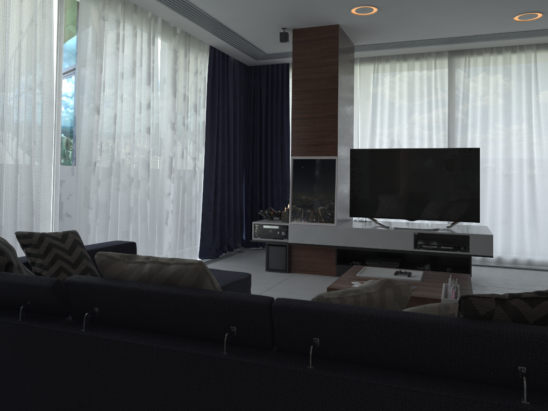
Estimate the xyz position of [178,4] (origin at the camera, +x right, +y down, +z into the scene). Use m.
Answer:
(-0.87, -1.82, 4.18)

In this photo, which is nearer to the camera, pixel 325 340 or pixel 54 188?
pixel 325 340

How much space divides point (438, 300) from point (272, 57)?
169 inches

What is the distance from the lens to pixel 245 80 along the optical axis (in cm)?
659

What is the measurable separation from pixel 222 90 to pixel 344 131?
179 cm

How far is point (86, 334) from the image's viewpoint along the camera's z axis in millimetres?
1674

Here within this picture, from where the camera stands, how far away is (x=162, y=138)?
15.7 feet

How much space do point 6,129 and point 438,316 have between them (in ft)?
10.1

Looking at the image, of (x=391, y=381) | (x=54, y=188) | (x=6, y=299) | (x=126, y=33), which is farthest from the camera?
(x=126, y=33)

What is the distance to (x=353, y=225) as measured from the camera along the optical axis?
4.95 meters

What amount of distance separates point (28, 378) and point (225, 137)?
449 centimetres

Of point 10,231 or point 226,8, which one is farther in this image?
point 226,8

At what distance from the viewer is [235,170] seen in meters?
6.36

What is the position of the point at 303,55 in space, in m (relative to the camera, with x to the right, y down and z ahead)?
(0.31, -1.56, 4.84)

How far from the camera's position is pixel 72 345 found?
1693mm

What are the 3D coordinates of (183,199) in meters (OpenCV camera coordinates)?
(-0.99, -0.06, 5.25)

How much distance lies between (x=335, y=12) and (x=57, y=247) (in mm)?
3185

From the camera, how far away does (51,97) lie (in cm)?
352

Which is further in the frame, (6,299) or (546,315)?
(6,299)

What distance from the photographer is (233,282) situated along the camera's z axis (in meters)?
3.18

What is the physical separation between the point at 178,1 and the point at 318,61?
151cm

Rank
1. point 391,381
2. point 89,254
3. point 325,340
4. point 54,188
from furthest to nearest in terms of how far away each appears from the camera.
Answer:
point 54,188 → point 89,254 → point 325,340 → point 391,381

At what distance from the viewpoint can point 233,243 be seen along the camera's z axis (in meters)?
6.52
